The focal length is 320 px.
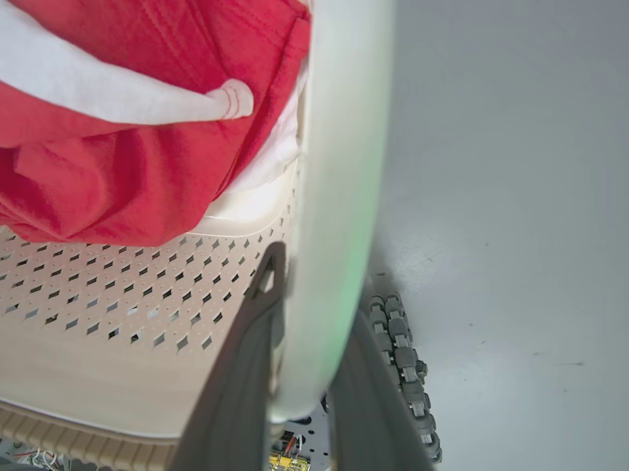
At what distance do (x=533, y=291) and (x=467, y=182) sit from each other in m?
0.198

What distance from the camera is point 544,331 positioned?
1.661 feet

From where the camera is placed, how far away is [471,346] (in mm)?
528

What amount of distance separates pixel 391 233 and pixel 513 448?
0.496m

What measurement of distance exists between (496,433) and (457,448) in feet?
0.250

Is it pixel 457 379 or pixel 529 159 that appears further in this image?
pixel 457 379

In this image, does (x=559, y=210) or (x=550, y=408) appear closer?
(x=559, y=210)

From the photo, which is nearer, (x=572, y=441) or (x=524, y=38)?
(x=524, y=38)

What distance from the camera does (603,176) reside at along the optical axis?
0.416 m

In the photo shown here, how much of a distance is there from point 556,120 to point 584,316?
0.973 feet

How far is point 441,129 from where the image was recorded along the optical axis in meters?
0.410

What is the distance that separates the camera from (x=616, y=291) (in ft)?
1.543

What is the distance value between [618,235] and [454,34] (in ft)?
1.138

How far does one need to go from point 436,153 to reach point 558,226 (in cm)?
19.7

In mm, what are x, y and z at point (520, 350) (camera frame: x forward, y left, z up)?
(523, -324, -182)

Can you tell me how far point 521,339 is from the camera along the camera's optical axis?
1.690 ft

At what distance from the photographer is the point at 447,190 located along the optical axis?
438mm

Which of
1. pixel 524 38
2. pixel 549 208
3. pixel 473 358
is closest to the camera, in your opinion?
pixel 524 38

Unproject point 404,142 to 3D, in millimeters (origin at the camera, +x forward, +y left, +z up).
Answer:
(419, -114, 120)

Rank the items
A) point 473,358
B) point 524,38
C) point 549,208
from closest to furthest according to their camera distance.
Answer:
1. point 524,38
2. point 549,208
3. point 473,358

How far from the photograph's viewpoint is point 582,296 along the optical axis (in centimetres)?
47.8

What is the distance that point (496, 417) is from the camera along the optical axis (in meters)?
0.580

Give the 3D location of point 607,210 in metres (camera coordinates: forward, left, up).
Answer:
(0.431, -0.383, 0.032)
